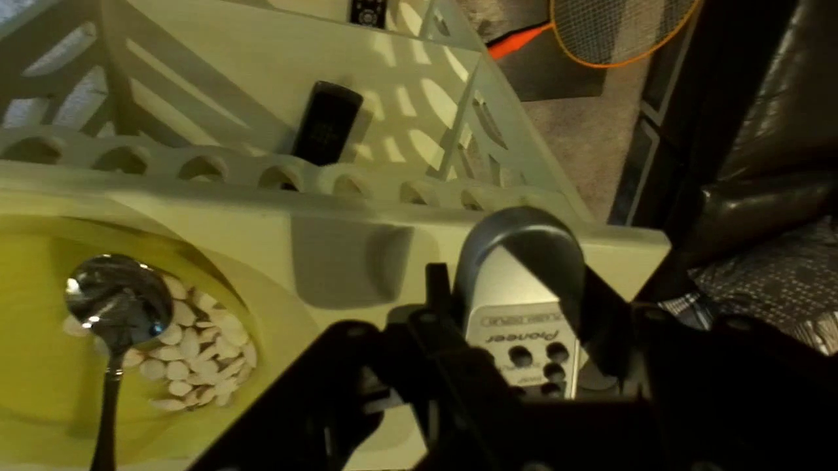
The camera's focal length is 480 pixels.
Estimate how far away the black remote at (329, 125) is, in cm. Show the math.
Actual size ≈ 5.2 cm
Edge pixels: (304, 115), (349, 133)
Size in the image = √((349 − 304)² + (133 − 115)²) = 48 px
Depth = focal length × actual size / size in the image = 480 × 5.2 / 48 = 52.0 cm
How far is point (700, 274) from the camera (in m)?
1.53
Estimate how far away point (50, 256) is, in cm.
20.3
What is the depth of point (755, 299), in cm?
140.7
